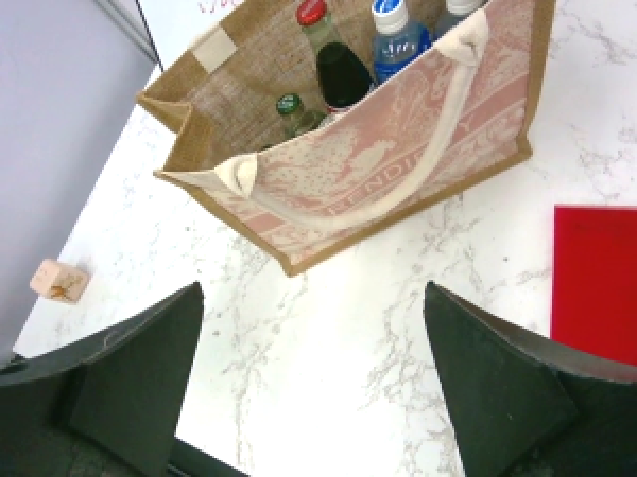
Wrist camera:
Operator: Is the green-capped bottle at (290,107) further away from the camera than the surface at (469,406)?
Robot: Yes
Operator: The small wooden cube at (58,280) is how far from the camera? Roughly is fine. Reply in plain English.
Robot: 63 centimeters or so.
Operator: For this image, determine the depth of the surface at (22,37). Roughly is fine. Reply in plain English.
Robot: That's 68 centimeters.
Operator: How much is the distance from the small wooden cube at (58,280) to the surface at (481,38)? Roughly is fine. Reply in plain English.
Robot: That's roughly 68 centimeters.
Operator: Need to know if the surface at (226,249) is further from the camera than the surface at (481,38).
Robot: Yes
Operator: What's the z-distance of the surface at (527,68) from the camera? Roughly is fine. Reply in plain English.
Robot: I'd estimate 34 centimeters.
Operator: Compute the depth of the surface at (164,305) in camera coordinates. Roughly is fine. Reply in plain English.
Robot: Around 12 centimeters.
